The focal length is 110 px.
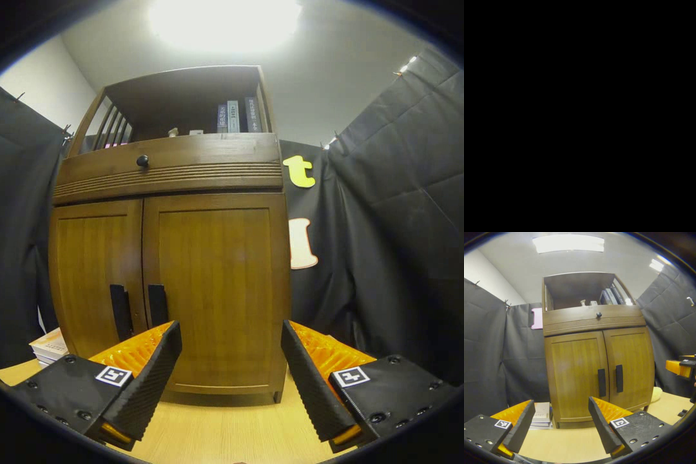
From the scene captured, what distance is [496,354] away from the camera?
79.4cm

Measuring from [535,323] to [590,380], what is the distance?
1.06 meters

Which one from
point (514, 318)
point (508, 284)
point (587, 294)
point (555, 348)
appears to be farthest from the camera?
point (508, 284)

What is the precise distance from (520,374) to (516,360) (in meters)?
0.19

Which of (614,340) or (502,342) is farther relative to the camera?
(502,342)

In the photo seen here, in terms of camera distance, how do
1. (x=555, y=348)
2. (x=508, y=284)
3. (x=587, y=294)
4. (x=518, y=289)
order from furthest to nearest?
(x=518, y=289), (x=508, y=284), (x=587, y=294), (x=555, y=348)

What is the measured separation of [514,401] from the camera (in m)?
0.80

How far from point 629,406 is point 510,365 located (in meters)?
1.12

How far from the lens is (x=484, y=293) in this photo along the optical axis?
648 millimetres

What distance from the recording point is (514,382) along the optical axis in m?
0.86

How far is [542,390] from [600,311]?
3.223ft

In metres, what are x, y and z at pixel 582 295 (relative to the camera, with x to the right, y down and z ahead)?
(0.054, -0.610, 0.951)

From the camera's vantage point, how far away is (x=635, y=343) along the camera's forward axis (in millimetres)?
484

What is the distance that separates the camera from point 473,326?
545mm

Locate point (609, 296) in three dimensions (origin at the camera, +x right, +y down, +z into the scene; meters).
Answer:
(0.255, -0.454, 0.709)

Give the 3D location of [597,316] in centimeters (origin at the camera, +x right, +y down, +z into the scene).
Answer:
(9.3, -17.8, 50.1)

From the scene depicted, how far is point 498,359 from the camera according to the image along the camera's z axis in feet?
2.66

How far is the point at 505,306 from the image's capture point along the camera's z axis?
108.3 centimetres

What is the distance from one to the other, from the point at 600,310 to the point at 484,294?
1315 millimetres

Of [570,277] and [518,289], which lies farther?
[518,289]

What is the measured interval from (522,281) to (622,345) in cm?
284.6

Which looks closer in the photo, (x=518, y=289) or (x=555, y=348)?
(x=555, y=348)

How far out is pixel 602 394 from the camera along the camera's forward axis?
0.40 m
